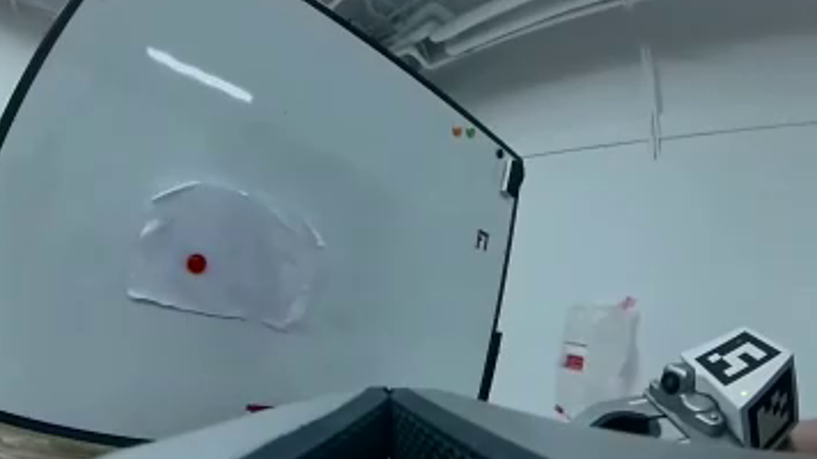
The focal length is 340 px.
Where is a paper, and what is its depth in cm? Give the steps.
Position in the image: (228, 253)
Edge pixels: (215, 316), (246, 191)
Apparent size = √((246 - 215)² + (316 - 191)²) = 129 px
Actual size ≈ 22.8 cm
Distance = focal length · actual size / apparent size = 340 · 22.8 / 129 = 60.1 cm
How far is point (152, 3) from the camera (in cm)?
48.8
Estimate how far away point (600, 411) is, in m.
0.23
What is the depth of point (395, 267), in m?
0.81
